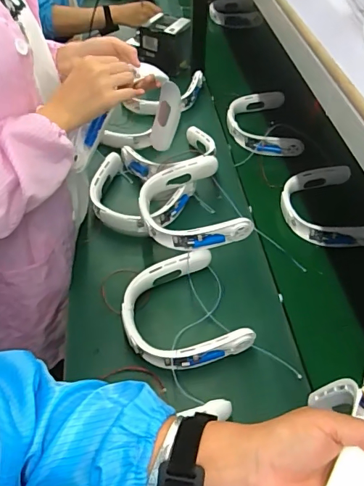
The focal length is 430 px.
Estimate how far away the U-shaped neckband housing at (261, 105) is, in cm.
130.6
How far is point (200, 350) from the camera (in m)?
0.778
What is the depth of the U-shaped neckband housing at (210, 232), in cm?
93.8
